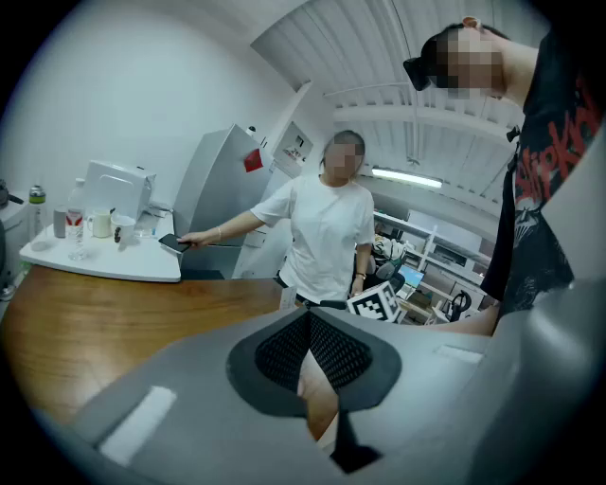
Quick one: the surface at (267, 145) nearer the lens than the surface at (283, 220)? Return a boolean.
True
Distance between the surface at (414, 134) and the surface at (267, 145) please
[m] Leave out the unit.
1.90
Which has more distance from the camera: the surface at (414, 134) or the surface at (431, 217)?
surface at (431, 217)
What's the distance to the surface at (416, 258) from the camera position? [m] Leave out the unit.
2.04
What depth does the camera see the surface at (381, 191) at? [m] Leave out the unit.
3.17
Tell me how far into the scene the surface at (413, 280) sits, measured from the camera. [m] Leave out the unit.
1.54
